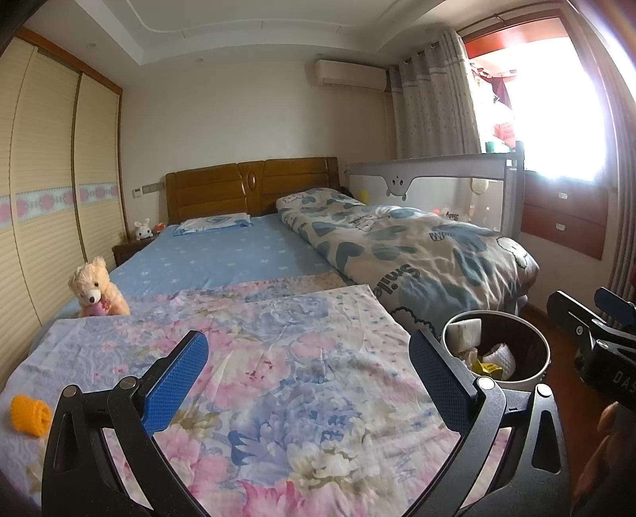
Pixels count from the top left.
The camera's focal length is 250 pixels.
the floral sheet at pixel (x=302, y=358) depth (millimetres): 347
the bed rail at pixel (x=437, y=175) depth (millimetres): 1116
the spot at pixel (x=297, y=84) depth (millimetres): 2137
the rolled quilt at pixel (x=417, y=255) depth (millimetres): 663
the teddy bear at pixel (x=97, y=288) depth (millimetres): 476
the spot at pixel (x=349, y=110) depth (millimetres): 2323
